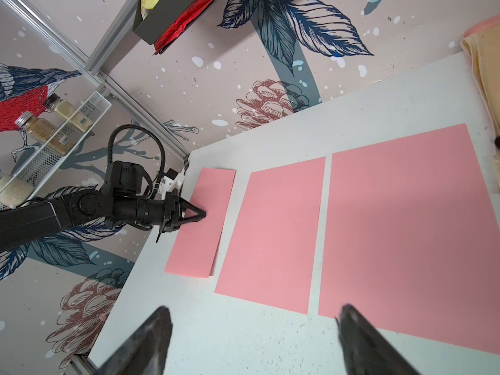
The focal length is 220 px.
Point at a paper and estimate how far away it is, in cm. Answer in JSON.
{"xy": [416, 263], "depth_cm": 28.5}
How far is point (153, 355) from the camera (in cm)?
9.0
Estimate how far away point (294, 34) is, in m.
0.522
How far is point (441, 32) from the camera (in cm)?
44.2
